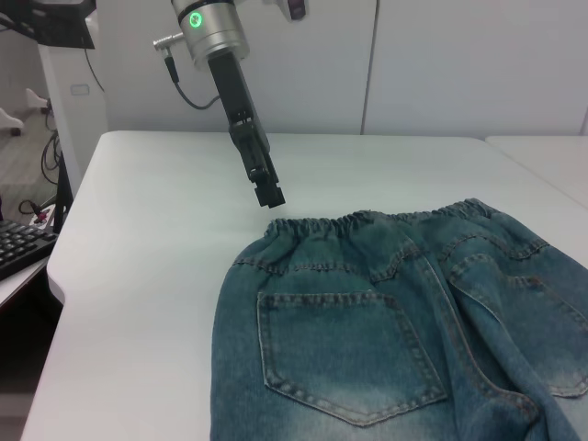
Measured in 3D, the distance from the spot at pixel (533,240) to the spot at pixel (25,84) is 117 inches.
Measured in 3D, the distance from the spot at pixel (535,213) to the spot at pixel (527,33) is 13 inches.
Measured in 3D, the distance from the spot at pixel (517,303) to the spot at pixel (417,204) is 8 inches.
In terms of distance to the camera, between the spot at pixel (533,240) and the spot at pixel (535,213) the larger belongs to the spot at pixel (535,213).
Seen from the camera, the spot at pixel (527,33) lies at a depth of 33 inches.
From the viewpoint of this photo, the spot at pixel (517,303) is 18 inches away.
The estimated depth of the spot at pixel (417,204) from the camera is 26 inches.
